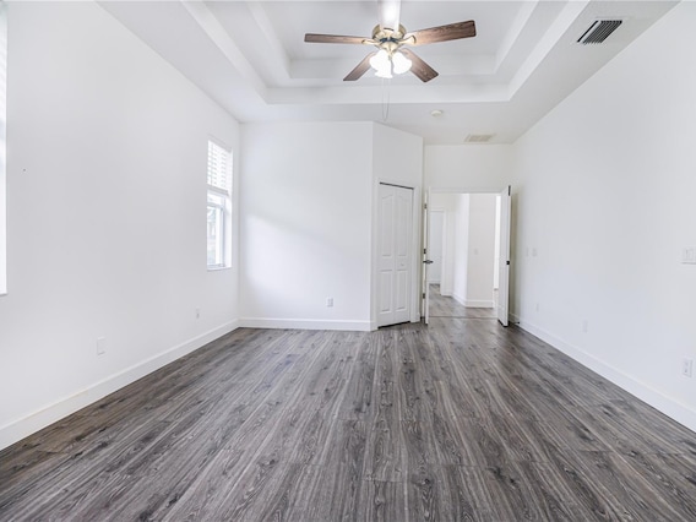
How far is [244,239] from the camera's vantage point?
185 inches

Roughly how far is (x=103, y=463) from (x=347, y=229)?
3404mm

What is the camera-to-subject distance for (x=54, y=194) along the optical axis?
2181 mm

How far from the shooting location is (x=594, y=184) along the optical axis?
306cm

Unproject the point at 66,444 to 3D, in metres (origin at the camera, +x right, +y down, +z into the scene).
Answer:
(-1.60, 1.05, 1.93)

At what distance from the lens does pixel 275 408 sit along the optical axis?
2.33m

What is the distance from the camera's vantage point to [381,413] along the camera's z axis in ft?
7.32

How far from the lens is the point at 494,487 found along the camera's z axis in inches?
60.0

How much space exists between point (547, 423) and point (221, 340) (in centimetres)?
349

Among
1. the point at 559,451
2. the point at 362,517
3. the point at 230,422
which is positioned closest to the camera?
the point at 362,517

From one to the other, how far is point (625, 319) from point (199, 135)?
4556 mm

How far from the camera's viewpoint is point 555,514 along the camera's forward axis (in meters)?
1.36

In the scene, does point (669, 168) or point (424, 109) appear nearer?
point (669, 168)

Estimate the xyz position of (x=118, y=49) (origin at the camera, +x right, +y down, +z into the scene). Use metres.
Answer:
(-1.77, -1.64, 2.59)

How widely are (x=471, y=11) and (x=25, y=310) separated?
405cm

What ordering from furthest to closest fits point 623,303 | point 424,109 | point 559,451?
1. point 424,109
2. point 623,303
3. point 559,451

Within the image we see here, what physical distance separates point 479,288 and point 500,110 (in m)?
3.62

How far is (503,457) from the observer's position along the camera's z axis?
1.73 m

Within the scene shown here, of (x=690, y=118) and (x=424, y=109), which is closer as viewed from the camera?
(x=690, y=118)

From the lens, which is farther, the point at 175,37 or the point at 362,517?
the point at 175,37

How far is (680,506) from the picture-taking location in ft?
4.57

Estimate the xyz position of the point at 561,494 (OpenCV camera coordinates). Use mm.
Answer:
(1010, 1098, 1472)

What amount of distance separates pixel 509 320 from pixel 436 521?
4366 millimetres
